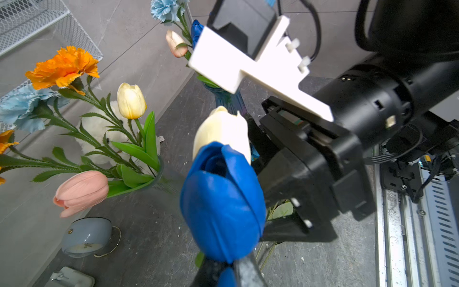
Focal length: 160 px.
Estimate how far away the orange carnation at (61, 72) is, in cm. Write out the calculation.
Real span ≈ 4.6 cm
Endpoints: (60, 87), (65, 48)
Apparent span = sqrt((65 - 60)^2 + (87 - 48)^2) = 39 px
Depth = focal length * real span / apparent span = 160 * 4.6 / 39 = 18.9 cm
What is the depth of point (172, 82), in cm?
73.2
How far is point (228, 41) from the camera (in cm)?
8.8
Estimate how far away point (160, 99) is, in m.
0.692
